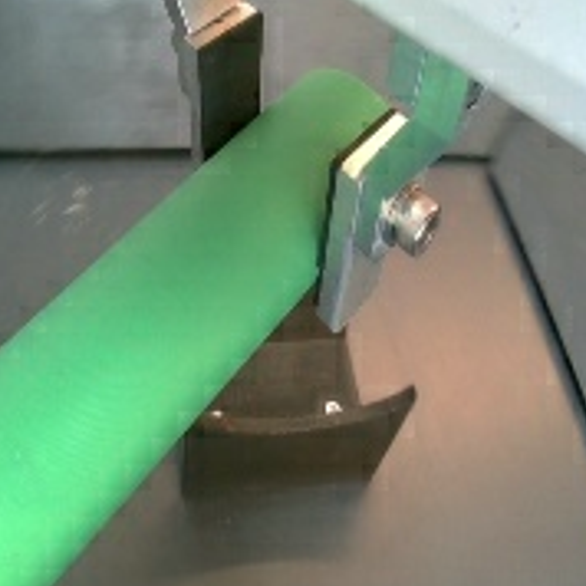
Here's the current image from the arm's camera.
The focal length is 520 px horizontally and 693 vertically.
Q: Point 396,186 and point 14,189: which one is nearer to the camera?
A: Point 396,186.
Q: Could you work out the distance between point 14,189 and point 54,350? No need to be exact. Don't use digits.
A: Thirty-four centimetres.
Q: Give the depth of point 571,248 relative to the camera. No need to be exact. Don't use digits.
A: Forty-three centimetres.
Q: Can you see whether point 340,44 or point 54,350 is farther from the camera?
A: Point 340,44.
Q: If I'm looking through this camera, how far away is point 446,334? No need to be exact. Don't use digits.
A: Forty centimetres.
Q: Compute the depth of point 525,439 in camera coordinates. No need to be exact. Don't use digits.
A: Thirty-six centimetres.
